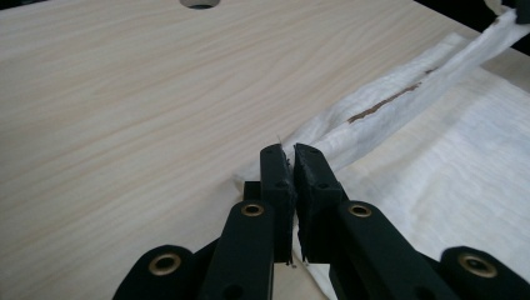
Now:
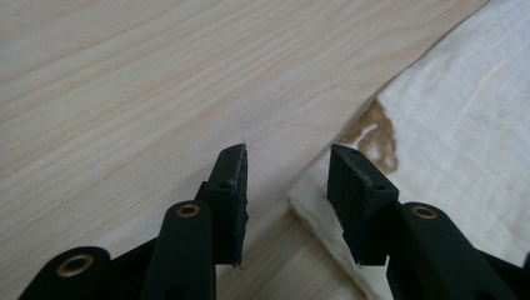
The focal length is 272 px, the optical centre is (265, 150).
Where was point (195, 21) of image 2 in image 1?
[224, 104]
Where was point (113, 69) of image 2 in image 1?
[163, 138]
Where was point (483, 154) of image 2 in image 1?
[433, 217]
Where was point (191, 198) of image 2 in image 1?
[217, 238]
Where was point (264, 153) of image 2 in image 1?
hidden
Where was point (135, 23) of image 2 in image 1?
[180, 103]
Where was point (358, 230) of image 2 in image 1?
on the gripper
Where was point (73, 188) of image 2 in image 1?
[132, 225]
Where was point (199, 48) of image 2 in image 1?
[226, 125]
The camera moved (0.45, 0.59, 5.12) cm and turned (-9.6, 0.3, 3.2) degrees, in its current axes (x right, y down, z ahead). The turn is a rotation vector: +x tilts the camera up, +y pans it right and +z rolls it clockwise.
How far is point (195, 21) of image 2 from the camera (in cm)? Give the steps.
Match in image 1: (224, 104)
Lens distortion: small
Without the rotation = (224, 104) rotated by (9.6, -0.3, -3.2) degrees = (217, 58)
Parallax in y = 58 - 21 = 37 px
Pixels from centre = 58 - 150 = -92 px
Depth = (focal length × move down - pixels from centre × move ahead) / parallax = (272 × 0.59 - (-92) × 5.12) / 37 = (160.48 - (-471.04)) / 37 = 631.52 / 37 = 17.1 cm
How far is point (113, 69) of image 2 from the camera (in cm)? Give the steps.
Match in image 1: (163, 138)
Lens distortion: small
Without the rotation = (163, 138) rotated by (9.6, -0.3, -3.2) degrees = (157, 97)
Parallax in x = 157 - 113 = 44 px
Pixels from centre = 157 - 265 = -108 px
Depth = (focal length × move right - pixels from centre × move ahead) / parallax = (272 × 0.45 - (-108) × 5.12) / 44 = (122.4 - (-552.96)) / 44 = 675.36 / 44 = 15.3 cm
